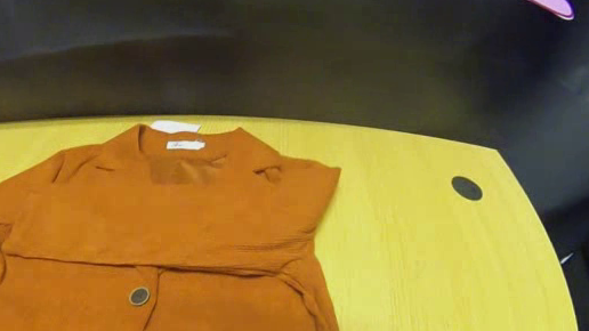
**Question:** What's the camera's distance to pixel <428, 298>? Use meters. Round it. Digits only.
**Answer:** 0.36

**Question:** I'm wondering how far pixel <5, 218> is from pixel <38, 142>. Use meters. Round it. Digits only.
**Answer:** 0.25

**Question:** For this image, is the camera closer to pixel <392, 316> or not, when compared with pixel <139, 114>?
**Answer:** yes

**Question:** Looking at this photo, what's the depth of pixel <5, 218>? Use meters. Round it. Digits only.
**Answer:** 0.37

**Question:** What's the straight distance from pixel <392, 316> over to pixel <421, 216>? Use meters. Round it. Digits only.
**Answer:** 0.18

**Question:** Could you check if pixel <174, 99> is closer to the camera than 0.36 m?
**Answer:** no

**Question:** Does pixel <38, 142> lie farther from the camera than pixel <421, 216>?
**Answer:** yes

